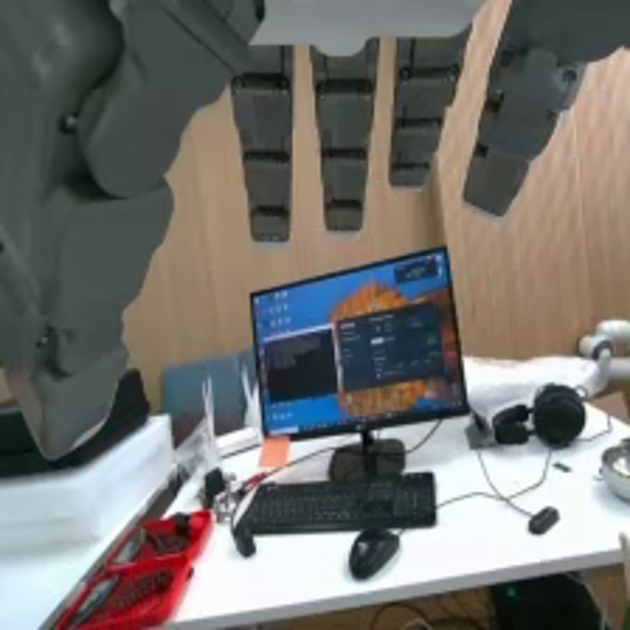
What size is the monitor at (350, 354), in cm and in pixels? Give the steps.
Real size ~ 52.4 cm
Edge pixels: (261, 366), (456, 340)
Size in the image = sqrt((456 - 261)**2 + (366 - 340)**2) = 197 px
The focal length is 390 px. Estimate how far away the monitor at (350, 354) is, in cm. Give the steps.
Distance from the camera = focal length * real size / size in the image = 390 * 52.4 / 197 = 103.7 cm
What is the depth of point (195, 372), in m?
2.639
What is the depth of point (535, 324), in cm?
244.2
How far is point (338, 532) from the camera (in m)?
0.805
